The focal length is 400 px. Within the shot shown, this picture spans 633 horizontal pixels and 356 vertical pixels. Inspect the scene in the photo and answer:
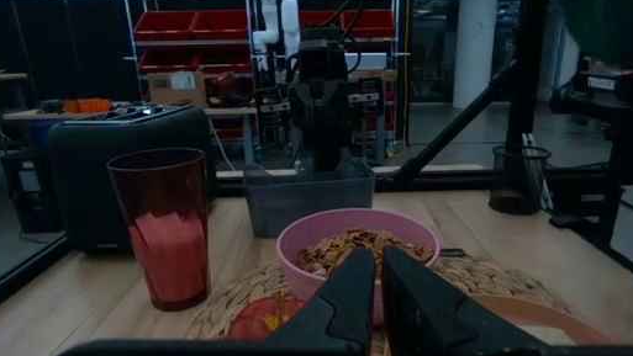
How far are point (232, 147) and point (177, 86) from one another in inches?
46.40

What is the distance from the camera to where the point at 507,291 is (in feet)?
1.34

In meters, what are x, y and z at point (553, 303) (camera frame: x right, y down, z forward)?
(0.242, 0.128, 0.383)

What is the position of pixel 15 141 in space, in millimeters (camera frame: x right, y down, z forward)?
(-2624, -317, 3691)

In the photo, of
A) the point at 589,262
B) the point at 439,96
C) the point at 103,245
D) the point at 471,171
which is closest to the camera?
the point at 589,262

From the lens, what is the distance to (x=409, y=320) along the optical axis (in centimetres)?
7.7

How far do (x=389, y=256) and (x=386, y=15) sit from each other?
16.693ft

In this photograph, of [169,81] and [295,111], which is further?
[169,81]

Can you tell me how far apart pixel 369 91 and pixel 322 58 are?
83 millimetres

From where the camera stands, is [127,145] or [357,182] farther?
[357,182]

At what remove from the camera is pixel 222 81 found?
3.04 meters

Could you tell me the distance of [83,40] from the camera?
173.29 inches

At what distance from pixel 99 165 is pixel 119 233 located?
0.09 metres

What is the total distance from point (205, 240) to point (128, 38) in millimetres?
4780

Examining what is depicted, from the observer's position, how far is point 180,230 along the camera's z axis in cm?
40.1

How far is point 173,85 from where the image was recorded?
2872 millimetres

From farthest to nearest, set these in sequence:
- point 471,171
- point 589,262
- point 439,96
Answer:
point 439,96, point 471,171, point 589,262

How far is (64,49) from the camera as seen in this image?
14.230ft

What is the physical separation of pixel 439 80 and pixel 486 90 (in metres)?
4.95

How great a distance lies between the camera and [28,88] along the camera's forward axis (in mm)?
3976

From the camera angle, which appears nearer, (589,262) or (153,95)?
(589,262)

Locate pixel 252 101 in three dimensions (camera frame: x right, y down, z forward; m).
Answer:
(-0.466, -0.559, 3.017)

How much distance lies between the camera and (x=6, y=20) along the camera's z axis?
13.748ft
